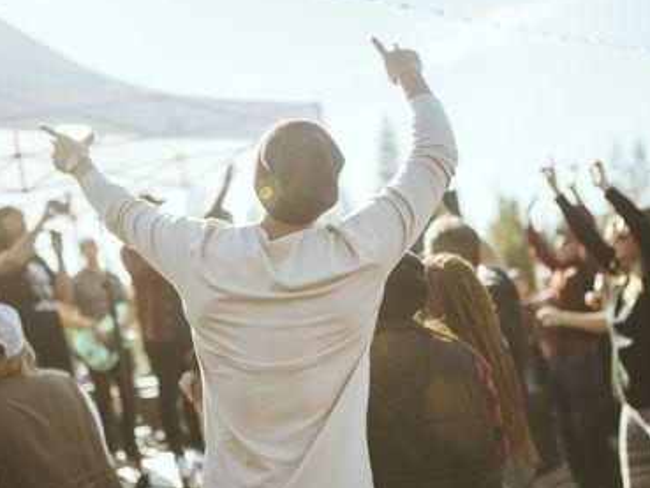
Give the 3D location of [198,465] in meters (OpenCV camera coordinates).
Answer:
(-0.94, 1.65, 5.14)

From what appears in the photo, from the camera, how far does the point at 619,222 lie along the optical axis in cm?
366

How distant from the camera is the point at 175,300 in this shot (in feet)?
15.7

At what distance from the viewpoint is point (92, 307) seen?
6357 mm

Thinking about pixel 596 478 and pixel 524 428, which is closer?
pixel 524 428

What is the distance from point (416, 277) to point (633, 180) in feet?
184

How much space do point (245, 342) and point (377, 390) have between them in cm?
52

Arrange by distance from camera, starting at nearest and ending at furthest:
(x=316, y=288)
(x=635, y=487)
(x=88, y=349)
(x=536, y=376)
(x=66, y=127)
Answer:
(x=316, y=288), (x=66, y=127), (x=635, y=487), (x=88, y=349), (x=536, y=376)

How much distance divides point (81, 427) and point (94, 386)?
374 centimetres

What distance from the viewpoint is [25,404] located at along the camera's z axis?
2497mm

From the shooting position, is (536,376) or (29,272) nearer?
(29,272)

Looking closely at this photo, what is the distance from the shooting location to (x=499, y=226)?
69.0 m

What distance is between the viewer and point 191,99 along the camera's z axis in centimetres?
649

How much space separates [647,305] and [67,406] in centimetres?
261

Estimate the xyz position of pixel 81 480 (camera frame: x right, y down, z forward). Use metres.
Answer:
(-0.89, 0.86, 2.54)

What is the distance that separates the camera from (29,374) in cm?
262

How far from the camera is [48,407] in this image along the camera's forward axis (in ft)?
8.38

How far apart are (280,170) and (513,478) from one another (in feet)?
6.04

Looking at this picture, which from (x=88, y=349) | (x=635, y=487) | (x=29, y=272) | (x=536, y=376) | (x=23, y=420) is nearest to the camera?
(x=23, y=420)

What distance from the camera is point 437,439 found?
179 centimetres

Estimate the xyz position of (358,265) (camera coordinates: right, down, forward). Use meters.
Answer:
(0.07, 0.04, 1.46)

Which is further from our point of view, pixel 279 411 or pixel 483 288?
pixel 483 288

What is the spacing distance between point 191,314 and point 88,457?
4.48ft
